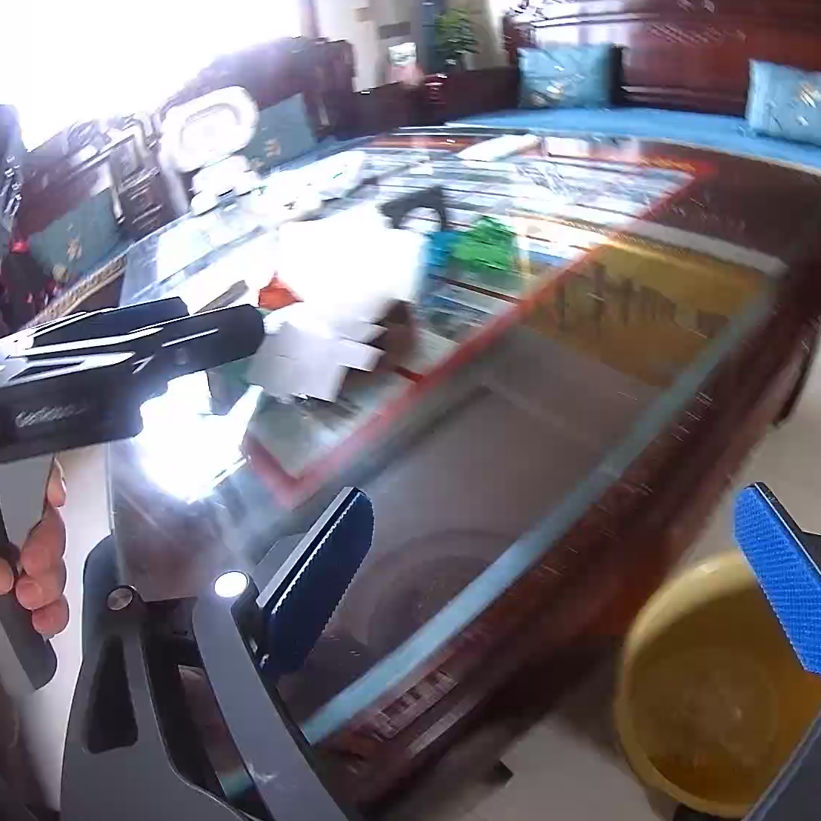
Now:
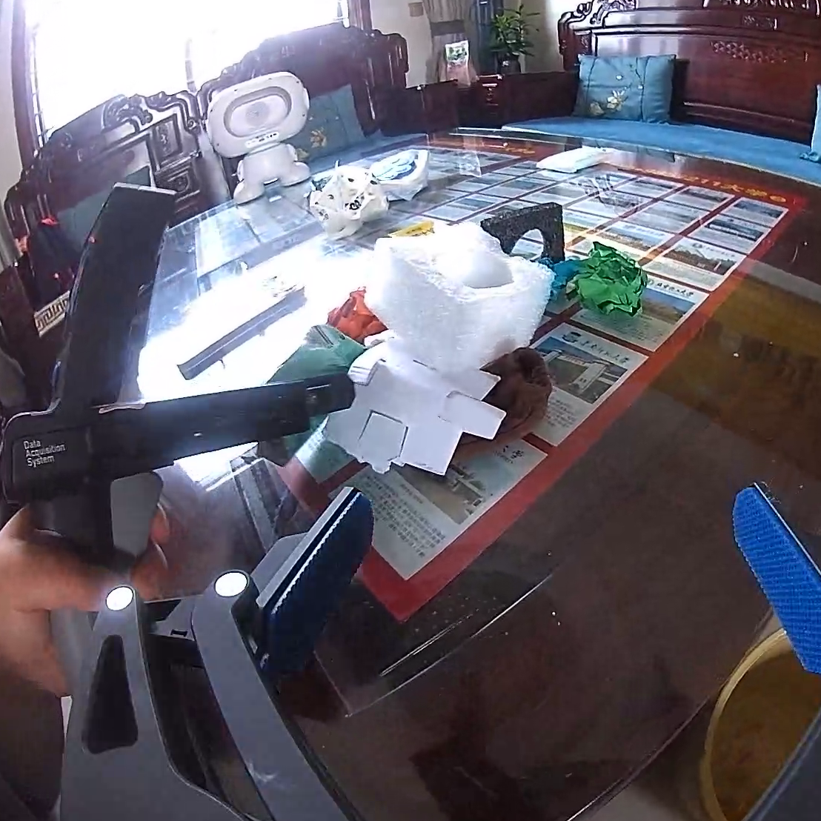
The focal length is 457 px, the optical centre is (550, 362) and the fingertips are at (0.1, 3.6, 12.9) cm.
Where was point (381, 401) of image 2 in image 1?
[284, 347]
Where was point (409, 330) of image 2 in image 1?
[310, 295]
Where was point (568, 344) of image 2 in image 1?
[448, 299]
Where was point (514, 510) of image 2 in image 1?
[384, 427]
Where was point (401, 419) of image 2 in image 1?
[297, 358]
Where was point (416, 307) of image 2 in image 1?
[311, 275]
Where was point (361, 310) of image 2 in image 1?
[279, 285]
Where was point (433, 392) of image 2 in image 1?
[324, 338]
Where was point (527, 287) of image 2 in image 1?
[406, 252]
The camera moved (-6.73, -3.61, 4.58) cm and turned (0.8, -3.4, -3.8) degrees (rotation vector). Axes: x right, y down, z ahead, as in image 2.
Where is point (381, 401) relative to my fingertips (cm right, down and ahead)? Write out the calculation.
Match in image 1: (284, 347)
Lens distortion: too large to triangulate
Depth ≈ 22.6 cm
Right of the camera ≈ -8.8 cm
Down from the camera ≈ 2.1 cm
From the fingertips = (right, down, depth) - fingertips = (-8.8, 2.1, 22.6) - (0.1, 3.6, 12.9) = (-8.9, -1.5, 9.7) cm
Would closing now pinch that exact spot? no
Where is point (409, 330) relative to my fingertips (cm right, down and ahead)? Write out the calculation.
Match in image 1: (310, 295)
Lens distortion: too large to triangulate
Depth ≈ 25.1 cm
Right of the camera ≈ -8.0 cm
Down from the camera ≈ -1.8 cm
From the fingertips = (right, down, depth) - fingertips = (-8.0, -1.8, 25.1) - (0.1, 3.6, 12.9) = (-8.1, -5.4, 12.2) cm
Would closing now pinch that exact spot? no
